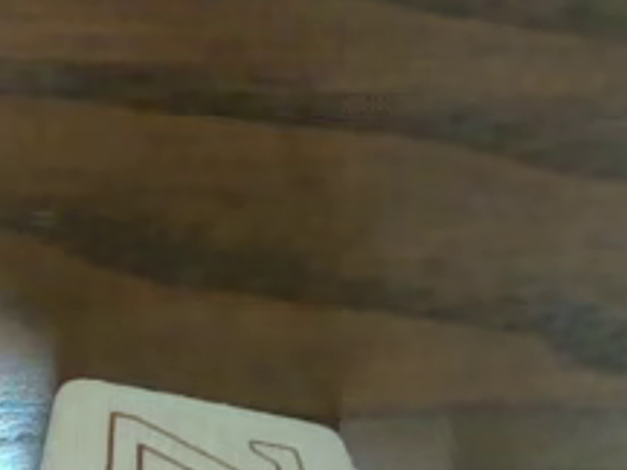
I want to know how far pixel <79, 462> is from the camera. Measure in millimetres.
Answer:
Roughly 78 mm.
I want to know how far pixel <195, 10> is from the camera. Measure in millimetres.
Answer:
Roughly 89 mm.
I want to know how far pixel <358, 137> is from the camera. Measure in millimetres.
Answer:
Roughly 95 mm.
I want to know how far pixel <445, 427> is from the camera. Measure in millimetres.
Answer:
Roughly 105 mm.
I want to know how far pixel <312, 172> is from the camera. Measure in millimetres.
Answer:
Roughly 95 mm.
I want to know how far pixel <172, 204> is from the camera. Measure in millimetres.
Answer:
Roughly 93 mm.
